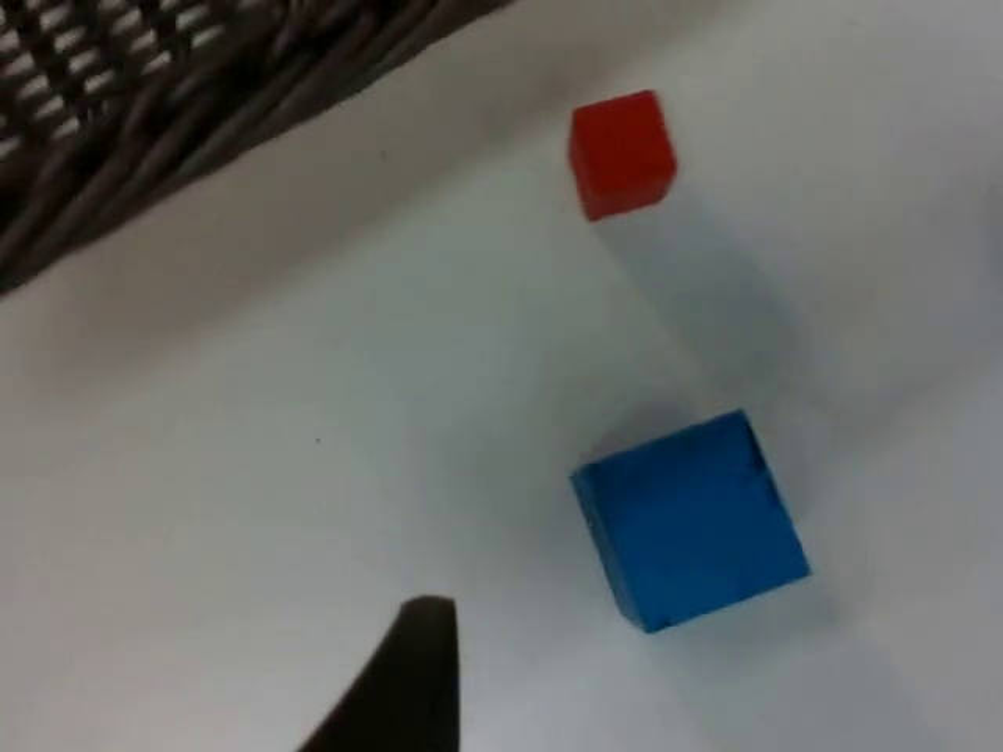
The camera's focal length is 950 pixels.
Camera distance of the small red cube seen at (622, 152)? Answer: 0.301 metres
Give me the width of the small red cube seen at (622, 152), please. Answer: 0.034 metres
How far does the camera sit from the blue cube seen at (690, 519)? Answer: 0.262 metres
